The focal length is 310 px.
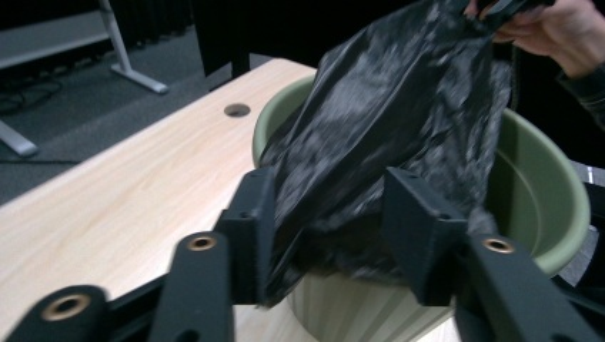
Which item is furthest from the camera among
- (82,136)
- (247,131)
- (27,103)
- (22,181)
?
(27,103)

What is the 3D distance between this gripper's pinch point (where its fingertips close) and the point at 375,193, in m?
0.05

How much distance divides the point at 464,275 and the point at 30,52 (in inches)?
87.55

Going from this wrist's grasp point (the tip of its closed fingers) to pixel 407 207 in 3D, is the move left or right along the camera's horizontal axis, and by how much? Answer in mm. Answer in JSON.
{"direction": "right", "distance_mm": 20}

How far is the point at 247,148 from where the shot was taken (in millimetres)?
506

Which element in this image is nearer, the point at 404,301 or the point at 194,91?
the point at 404,301

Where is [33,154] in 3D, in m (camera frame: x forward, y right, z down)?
(1.419, -1.242, -0.077)

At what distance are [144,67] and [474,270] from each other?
2455mm

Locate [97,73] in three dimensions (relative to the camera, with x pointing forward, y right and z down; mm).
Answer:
(2022, -1347, -646)

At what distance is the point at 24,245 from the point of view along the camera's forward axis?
1.163ft

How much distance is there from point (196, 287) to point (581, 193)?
9.43 inches

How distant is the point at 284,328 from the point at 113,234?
0.24 meters

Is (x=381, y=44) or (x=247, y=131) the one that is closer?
(x=381, y=44)

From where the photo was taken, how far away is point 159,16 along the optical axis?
7.819 ft

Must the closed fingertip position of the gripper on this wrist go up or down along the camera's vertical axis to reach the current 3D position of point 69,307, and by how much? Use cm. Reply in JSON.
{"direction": "down", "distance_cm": 1.6}

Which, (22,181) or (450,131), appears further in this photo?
(22,181)

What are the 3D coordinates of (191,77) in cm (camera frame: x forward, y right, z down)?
(204.6, -73.3, -62.1)

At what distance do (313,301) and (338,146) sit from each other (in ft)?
0.44

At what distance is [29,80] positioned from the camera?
189.5 cm

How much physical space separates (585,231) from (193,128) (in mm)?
516

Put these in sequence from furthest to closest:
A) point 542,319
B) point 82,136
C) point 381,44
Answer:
point 82,136
point 381,44
point 542,319

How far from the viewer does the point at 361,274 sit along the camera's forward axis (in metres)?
0.15

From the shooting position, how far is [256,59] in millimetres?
2142

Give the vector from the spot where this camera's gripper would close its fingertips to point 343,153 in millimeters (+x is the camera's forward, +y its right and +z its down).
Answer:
(48, 12, -17)

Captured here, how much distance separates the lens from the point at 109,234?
14.69 inches

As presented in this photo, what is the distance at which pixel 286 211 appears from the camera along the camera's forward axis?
15.5 cm

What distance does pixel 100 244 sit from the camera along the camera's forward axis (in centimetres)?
36.3
